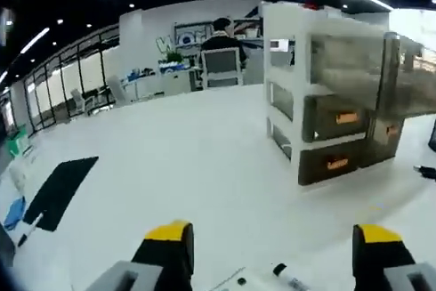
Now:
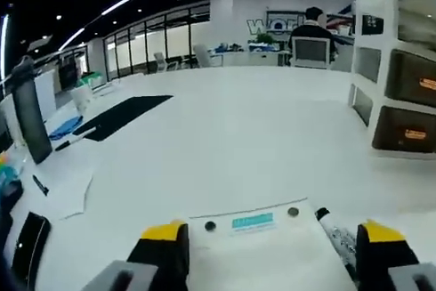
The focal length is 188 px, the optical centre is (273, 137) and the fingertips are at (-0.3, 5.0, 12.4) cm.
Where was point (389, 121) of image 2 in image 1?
[310, 161]
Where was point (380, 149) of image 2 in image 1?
[306, 184]
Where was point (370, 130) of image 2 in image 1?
[293, 168]
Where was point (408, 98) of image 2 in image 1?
[326, 136]
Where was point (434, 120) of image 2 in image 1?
[355, 144]
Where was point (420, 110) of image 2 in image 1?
[339, 142]
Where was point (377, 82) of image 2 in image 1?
[293, 123]
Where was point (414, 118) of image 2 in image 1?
[334, 150]
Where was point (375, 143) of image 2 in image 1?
[300, 182]
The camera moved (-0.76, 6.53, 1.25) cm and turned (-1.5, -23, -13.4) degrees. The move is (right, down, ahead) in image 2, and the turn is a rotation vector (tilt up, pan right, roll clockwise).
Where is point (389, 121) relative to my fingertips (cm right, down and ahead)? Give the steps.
Same point in image 1: (310, 161)
Lens distortion: large, but it has little effect on this depth
With the camera's turn undone = (310, 161) rotated by (1.5, 23, 13.4) degrees = (391, 179)
Parallax in y = 179 - 121 = 58 px
Pixels from centre = 179 - 137 = 42 px
Depth = (focal length * move down - pixels from centre * move ahead) / parallax = (188 * 6.53 - 42 * 1.25) / 58 = (1227.64 - 52.5) / 58 = 1175.14 / 58 = 20.3 cm
Right of the camera ~ 14.5 cm
Down from the camera ~ -2.0 cm
Offset = (right, down, depth) - fingertips = (14.5, -2.0, 20.3) - (-0.3, 5.0, 12.4) = (14.8, -7.0, 7.9) cm
Between the fingers? no
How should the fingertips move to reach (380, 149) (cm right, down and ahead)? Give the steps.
Same point in image 1: (306, 184)
Lens distortion: large, but it has little effect on this depth
With the camera's turn undone = (306, 184) rotated by (1.5, 23, 13.4) degrees = (379, 203)
Parallax in y = 203 - 149 = 54 px
Pixels from centre = 203 - 137 = 66 px
Depth = (focal length * move down - pixels from centre * move ahead) / parallax = (188 * 6.53 - 66 * 1.25) / 54 = (1227.64 - 82.5) / 54 = 1145.14 / 54 = 21.2 cm
Right of the camera ~ 13.6 cm
Down from the camera ~ 1.5 cm
Offset = (right, down, depth) - fingertips = (13.6, 1.5, 21.2) - (-0.3, 5.0, 12.4) = (13.9, -3.5, 8.8) cm
Between the fingers? no
